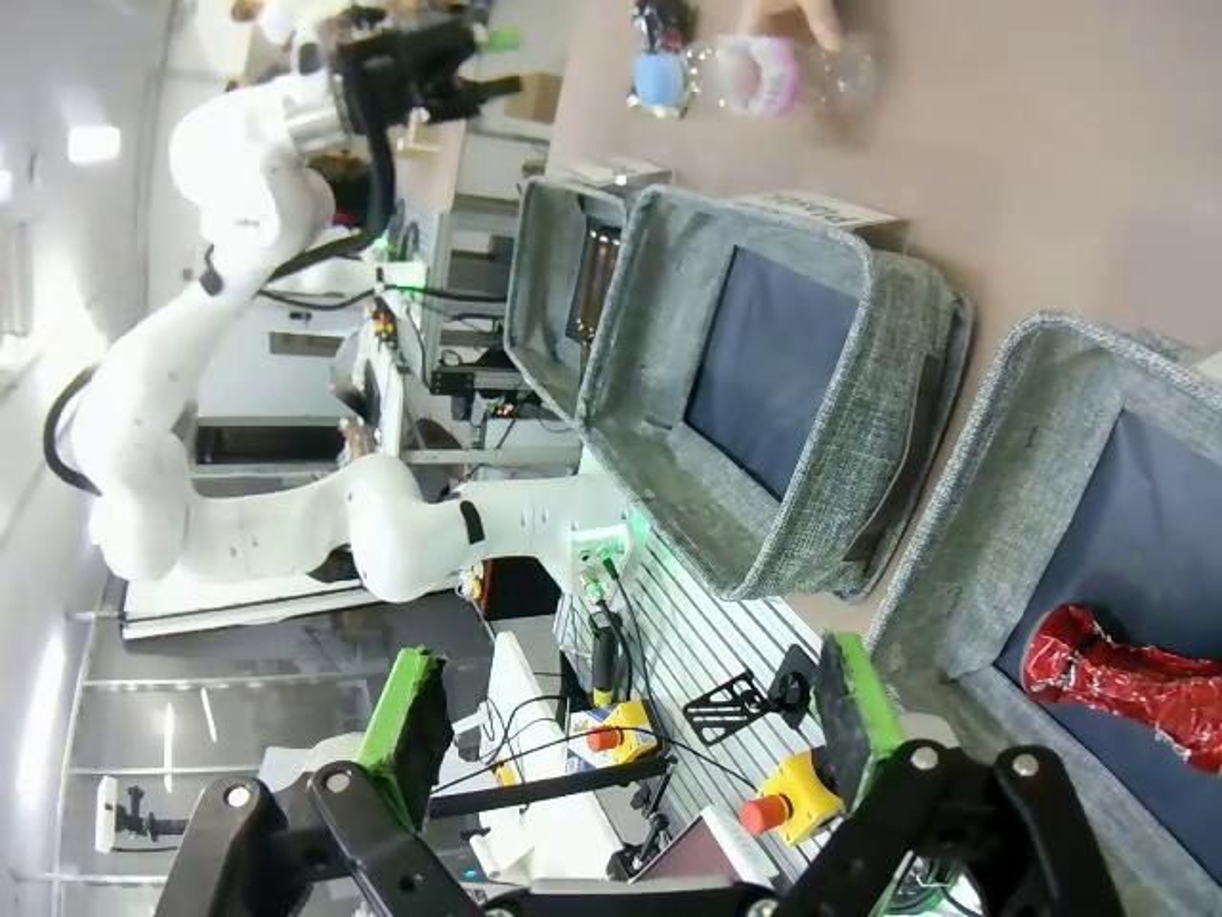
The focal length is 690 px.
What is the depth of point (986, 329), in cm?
35.5
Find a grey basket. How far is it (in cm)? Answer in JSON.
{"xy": [655, 467], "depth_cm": 56.6}
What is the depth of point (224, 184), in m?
0.518
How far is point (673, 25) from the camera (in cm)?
57.7
